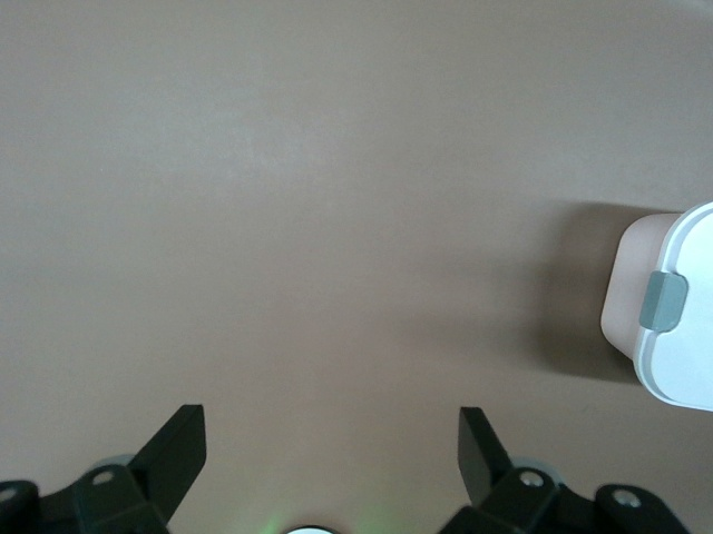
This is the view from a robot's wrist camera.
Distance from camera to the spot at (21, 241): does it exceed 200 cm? No
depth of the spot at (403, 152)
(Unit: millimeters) 600 mm
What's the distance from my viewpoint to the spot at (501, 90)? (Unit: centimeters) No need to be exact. 58 cm
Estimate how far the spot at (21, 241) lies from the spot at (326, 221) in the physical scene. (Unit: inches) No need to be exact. 18 in
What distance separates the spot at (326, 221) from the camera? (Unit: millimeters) 617 mm
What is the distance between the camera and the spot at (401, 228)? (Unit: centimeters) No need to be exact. 62 cm
